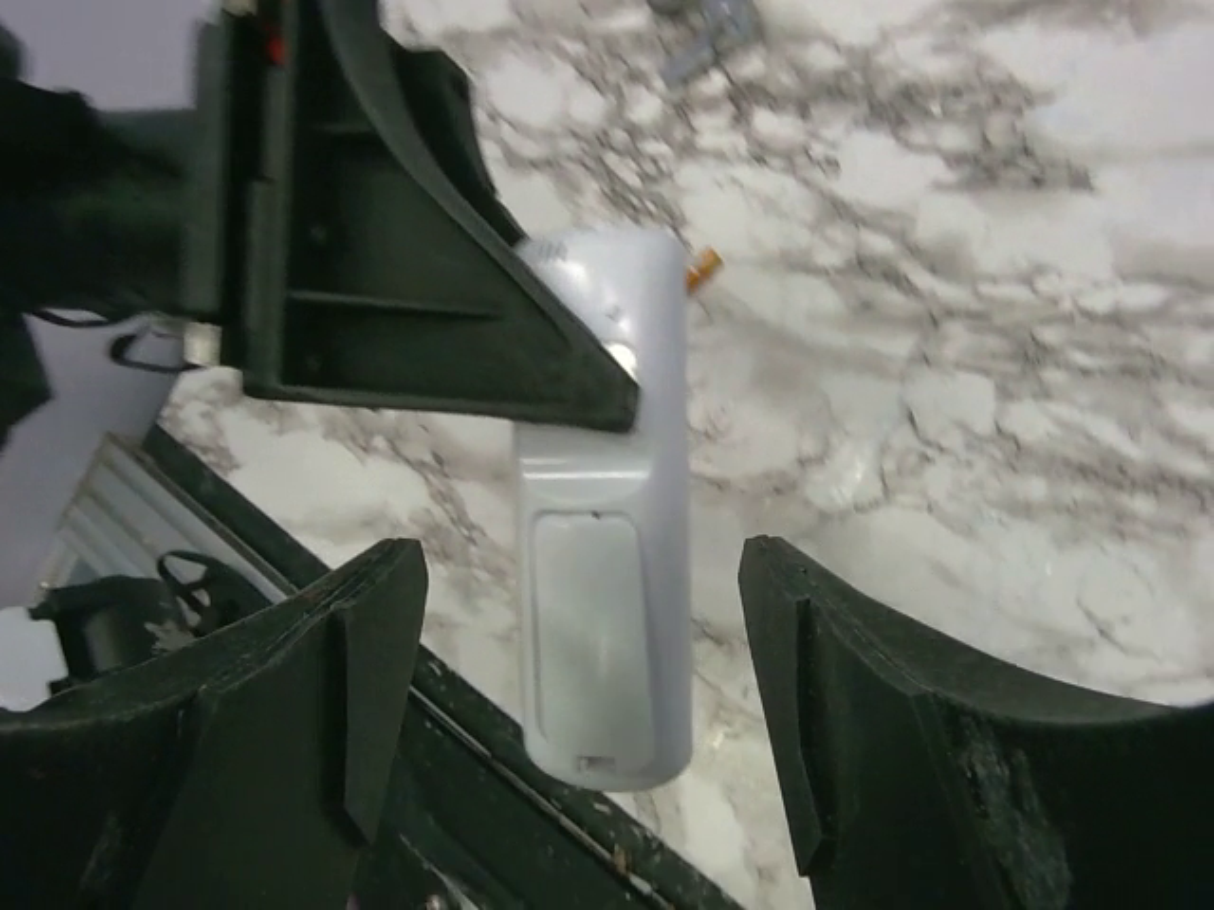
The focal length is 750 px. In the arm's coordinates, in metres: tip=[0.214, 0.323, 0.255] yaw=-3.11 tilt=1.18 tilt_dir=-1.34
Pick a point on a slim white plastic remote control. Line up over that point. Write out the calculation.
Slim white plastic remote control: at (604, 588)
Going straight down, the gripper lands at: (642, 573)
Offset right in the image ≈ -0.009 m
Offset up in the image ≈ -0.003 m
Image right, in the arm's axes = (cos(yaw), sin(yaw)) = (cos(-3.11), sin(-3.11)) = (-1.000, -0.032)
Image up, in the arm's axes = (-sin(yaw), cos(yaw)) = (0.032, -1.000)
Move = offset right × image right + offset up × image up = -0.009 × (-1.000, -0.032) + (-0.003) × (0.032, -1.000) = (0.009, 0.003) m
Goal = tip + move = (0.214, 0.323) + (0.009, 0.003) = (0.223, 0.326) m
Distance to move = √(0.009² + 0.003²) = 0.009 m
Already lined up (within 0.02 m)? 0.009 < 0.02, so yes
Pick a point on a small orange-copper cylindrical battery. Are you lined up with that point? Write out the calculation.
Small orange-copper cylindrical battery: at (706, 264)
Going straight down, the gripper lands at: (642, 573)
Offset right in the image ≈ -0.042 m (as if seen from straight overhead; perspective puts the point's pixel right of the landing spot)
Offset up in the image ≈ 0.196 m
Image right, in the arm's axes = (cos(yaw), sin(yaw)) = (cos(-3.11), sin(-3.11)) = (-1.000, -0.032)
Image up, in the arm's axes = (-sin(yaw), cos(yaw)) = (0.032, -1.000)
Move = offset right × image right + offset up × image up = -0.042 × (-1.000, -0.032) + 0.196 × (0.032, -1.000) = (0.048, -0.195) m
Goal = tip + move = (0.214, 0.323) + (0.048, -0.195) = (0.262, 0.128) m
Distance to move = √(0.048² + (-0.195)²) = 0.201 m
Lined up (within 0.02 m)? 0.201 ≥ 0.02, so no
